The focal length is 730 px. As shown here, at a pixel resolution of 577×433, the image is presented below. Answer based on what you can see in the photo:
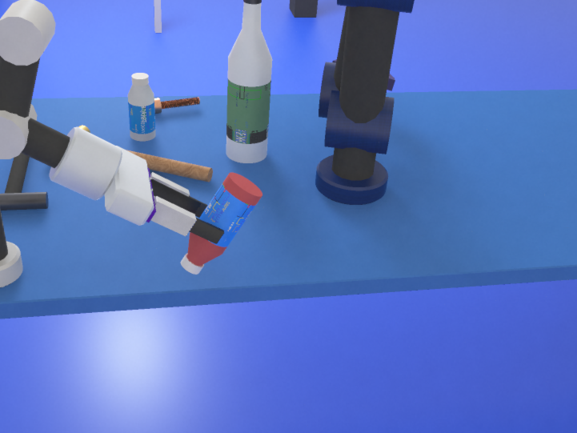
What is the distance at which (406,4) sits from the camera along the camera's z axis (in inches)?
38.27

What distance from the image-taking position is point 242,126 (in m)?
1.279

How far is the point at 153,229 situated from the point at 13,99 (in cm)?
35.2

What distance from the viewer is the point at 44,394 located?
1.667 metres

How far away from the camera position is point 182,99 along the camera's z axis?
147.4 cm

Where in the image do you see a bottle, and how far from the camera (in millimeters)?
[249,86], 1237 millimeters

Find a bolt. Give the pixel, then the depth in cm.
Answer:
(174, 103), 146.5 cm

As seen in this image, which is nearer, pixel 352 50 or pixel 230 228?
pixel 230 228

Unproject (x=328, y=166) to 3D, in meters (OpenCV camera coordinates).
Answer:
(0.069, -0.087, 1.261)

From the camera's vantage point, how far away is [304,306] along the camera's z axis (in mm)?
1985

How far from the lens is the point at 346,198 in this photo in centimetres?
121.7

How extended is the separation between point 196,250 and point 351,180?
1.157ft

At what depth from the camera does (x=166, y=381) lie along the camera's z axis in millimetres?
1724

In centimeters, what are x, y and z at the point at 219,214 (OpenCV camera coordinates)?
(-9.1, -0.2, 96.0)

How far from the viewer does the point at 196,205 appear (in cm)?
100.1

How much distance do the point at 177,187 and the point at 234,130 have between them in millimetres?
330

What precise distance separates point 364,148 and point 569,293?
1.200 m

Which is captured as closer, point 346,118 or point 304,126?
point 346,118

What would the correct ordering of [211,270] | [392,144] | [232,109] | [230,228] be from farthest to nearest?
[392,144] > [232,109] > [211,270] > [230,228]
